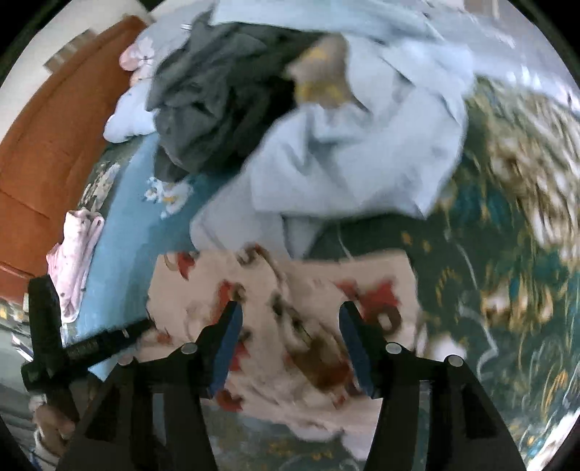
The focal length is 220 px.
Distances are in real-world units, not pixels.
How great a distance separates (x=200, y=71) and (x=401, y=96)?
7.80 inches

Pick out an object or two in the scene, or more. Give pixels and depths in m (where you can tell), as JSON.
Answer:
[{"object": "brown headboard", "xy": [47, 144]}, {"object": "folded pink garment", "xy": [75, 249]}, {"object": "light blue garment", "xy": [344, 163], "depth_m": 0.172}]

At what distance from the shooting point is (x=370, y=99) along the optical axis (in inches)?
5.70

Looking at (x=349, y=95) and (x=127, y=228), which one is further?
(x=127, y=228)

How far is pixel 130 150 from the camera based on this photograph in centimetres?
53.5

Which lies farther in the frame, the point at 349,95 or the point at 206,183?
the point at 206,183

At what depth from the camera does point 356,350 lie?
8.5 cm

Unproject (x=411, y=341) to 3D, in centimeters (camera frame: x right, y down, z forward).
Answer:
(9.0, 6.8, 13.6)

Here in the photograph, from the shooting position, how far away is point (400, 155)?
0.497 feet

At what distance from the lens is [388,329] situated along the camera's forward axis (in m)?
0.131

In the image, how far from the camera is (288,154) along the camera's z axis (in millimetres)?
171

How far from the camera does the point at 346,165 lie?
6.76 inches

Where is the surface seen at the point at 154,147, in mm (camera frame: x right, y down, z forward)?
(-341, -258, 447)

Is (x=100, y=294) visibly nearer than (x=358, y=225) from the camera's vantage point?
No

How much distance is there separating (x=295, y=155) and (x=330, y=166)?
3.1 centimetres

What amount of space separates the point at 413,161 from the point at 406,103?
0.167ft

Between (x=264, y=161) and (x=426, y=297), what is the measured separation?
0.178m

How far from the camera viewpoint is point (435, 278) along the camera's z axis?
0.511ft
